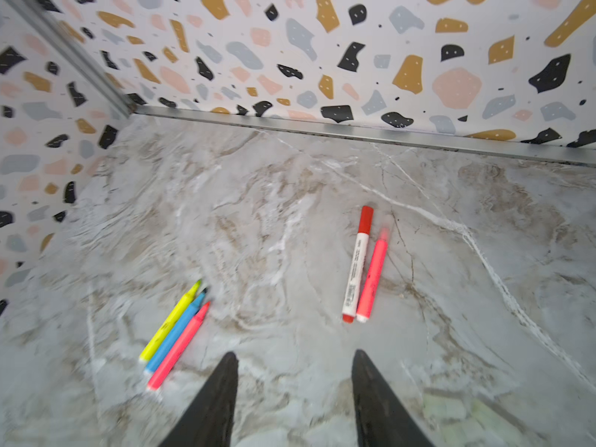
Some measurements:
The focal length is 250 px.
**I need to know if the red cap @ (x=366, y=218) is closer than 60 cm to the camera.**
Yes

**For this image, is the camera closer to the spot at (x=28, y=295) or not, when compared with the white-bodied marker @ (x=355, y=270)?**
No

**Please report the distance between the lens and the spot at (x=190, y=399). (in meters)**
Roughly 0.317 m.

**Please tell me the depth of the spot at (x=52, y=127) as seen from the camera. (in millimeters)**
Looks like 506 mm.

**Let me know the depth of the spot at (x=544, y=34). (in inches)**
I'd estimate 10.3 in.

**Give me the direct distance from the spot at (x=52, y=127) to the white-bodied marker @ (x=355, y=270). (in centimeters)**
It comes to 65.2 cm.

